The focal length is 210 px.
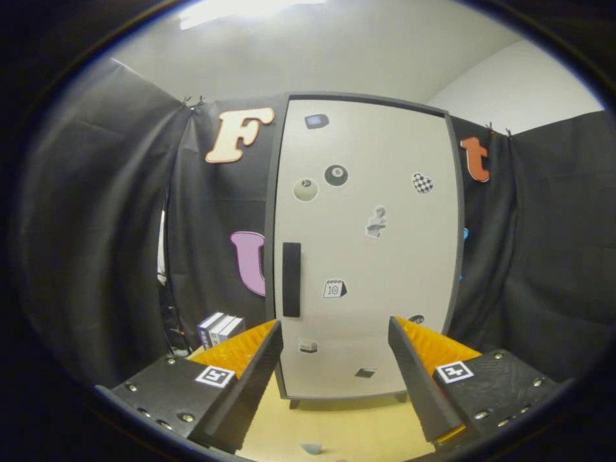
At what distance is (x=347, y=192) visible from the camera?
1.173 ft

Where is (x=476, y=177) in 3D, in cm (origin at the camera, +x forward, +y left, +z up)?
(78.5, -81.9, 32.3)

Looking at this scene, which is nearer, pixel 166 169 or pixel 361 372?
pixel 361 372

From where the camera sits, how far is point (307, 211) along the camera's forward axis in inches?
14.33

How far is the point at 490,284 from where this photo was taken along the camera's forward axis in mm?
783

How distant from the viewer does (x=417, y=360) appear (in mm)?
78

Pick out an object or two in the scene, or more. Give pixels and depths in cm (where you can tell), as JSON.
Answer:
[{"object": "black vertical bar handle", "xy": [292, 279], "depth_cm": 35.8}, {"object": "pale wooden worktop", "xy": [338, 432]}]

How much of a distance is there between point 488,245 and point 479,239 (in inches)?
2.39

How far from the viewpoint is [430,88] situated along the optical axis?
148.9cm

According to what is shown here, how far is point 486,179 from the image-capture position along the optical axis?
2.550 feet

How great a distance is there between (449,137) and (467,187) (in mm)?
653

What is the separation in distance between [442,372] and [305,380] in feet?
1.48

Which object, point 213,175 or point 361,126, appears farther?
point 213,175

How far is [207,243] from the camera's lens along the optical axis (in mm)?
887

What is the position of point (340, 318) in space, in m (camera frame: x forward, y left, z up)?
(0.360, -0.057, -0.184)

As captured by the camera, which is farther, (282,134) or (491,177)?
(491,177)

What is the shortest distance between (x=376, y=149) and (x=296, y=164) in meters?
0.15

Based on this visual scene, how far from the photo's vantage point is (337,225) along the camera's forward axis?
1.178ft
